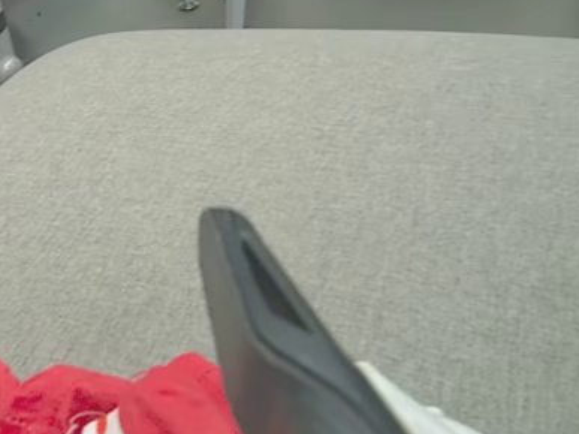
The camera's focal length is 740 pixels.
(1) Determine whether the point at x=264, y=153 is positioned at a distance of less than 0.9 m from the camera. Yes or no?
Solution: yes
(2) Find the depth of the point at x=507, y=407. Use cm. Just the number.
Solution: 29
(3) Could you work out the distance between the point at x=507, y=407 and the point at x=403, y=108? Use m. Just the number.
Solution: 0.21
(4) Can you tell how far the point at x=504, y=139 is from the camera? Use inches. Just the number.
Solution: 17
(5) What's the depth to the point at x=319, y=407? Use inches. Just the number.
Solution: 3
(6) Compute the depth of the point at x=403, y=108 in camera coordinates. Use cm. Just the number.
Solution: 46
